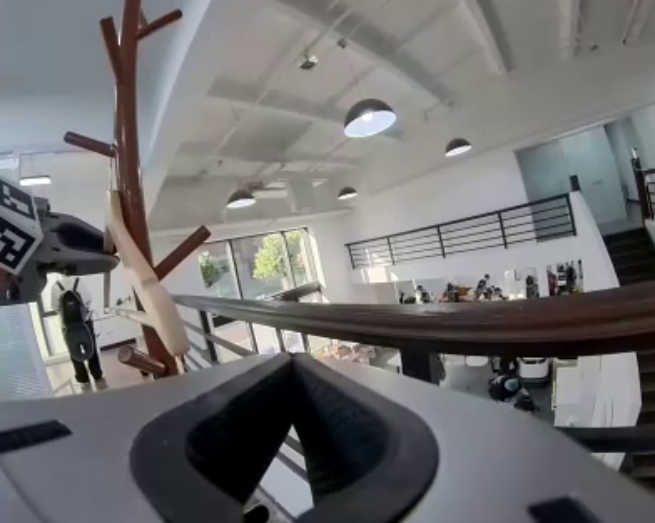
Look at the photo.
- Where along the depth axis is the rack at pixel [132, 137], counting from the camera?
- around 0.24 m
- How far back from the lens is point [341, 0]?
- around 1.95 m
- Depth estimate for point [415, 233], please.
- around 6.28 m
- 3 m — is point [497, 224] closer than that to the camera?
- no
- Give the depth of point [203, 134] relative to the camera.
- around 3.55 m
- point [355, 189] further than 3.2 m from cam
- yes
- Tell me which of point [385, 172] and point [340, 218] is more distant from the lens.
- point [340, 218]
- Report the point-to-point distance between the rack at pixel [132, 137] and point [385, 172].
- around 6.51 m
